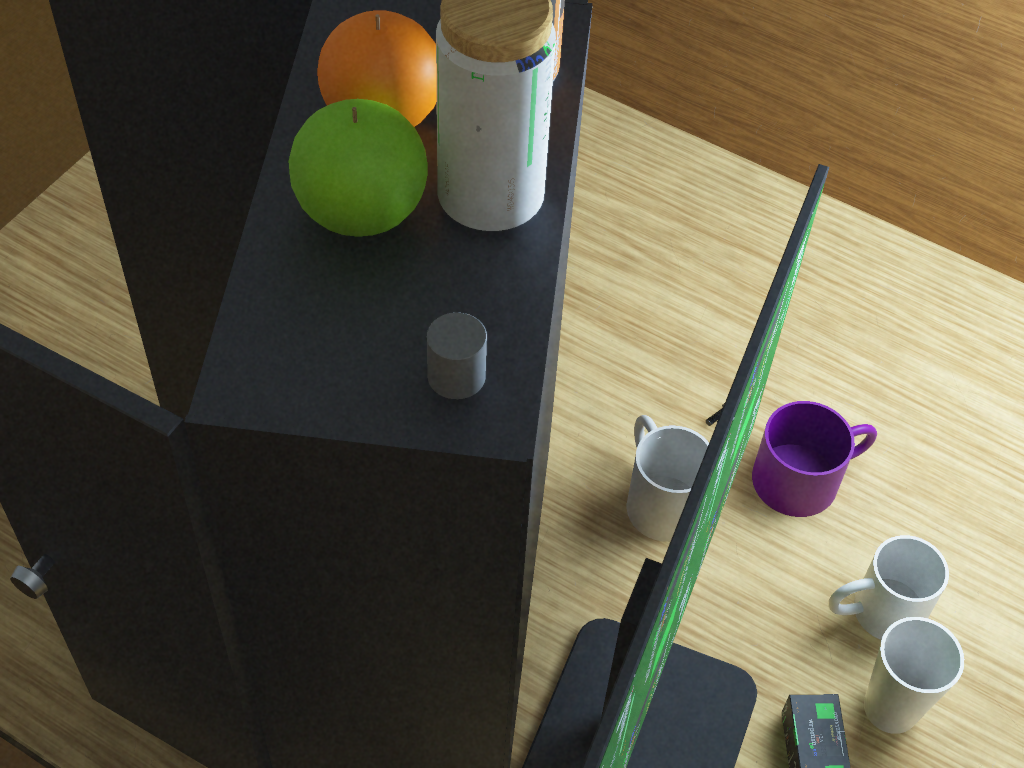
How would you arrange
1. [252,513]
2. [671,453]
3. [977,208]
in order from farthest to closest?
[977,208] > [671,453] > [252,513]

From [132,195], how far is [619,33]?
2.311 feet

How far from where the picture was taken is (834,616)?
1387 millimetres

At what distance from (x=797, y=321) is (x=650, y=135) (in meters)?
0.310

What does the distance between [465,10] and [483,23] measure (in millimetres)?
14

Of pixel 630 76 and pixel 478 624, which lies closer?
pixel 478 624

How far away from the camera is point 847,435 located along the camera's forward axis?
4.677 feet

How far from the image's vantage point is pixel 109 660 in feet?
3.915

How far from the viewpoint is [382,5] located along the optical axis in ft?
3.360

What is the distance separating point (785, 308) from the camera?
1.136 m

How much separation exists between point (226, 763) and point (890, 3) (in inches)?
37.66

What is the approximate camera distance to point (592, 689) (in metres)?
1.325

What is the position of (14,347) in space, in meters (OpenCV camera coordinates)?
(-0.282, -0.021, 0.842)

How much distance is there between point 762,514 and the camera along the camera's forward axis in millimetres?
1450

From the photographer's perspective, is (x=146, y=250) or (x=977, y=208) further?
(x=977, y=208)

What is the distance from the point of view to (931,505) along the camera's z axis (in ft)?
4.799

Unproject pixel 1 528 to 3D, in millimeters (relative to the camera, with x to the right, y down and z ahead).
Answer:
(-485, 137, 1412)
